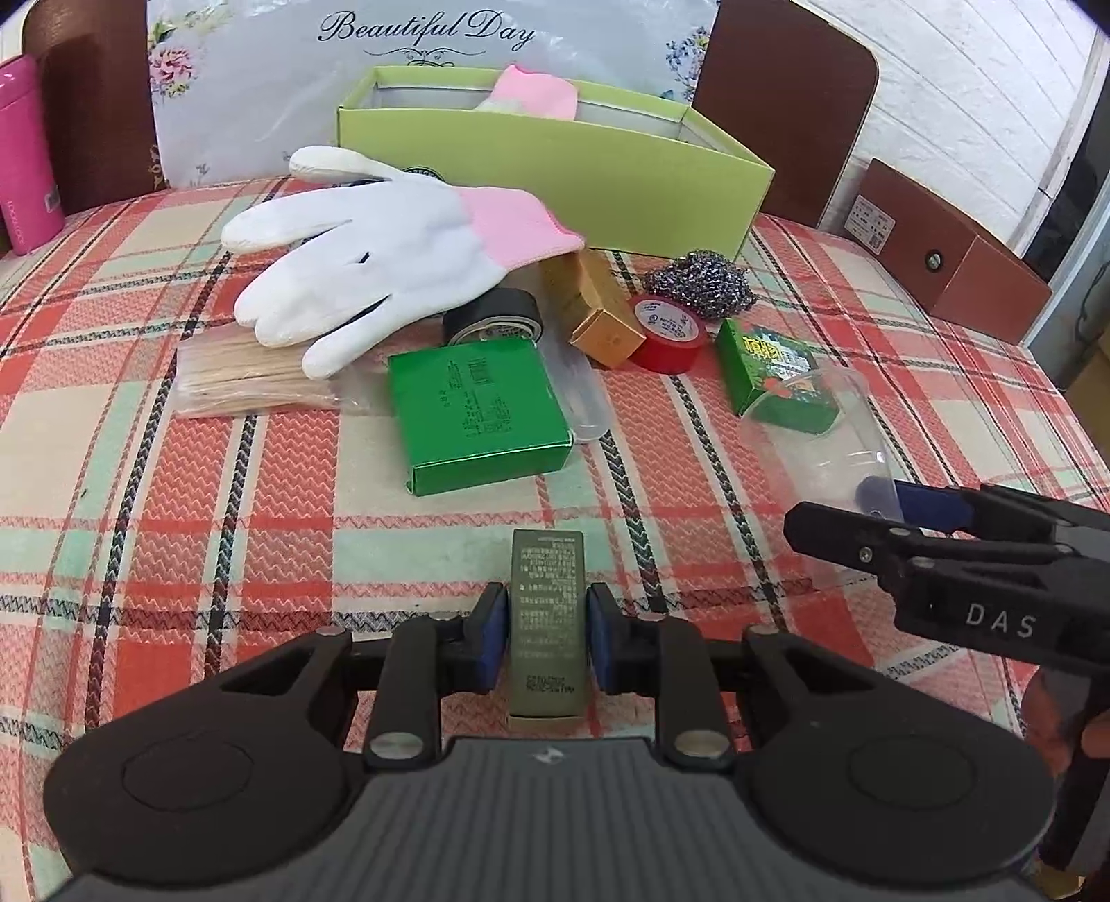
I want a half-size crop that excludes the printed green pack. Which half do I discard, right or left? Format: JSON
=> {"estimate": "right"}
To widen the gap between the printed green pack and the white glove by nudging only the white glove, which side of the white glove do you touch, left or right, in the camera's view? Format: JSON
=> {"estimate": "right"}
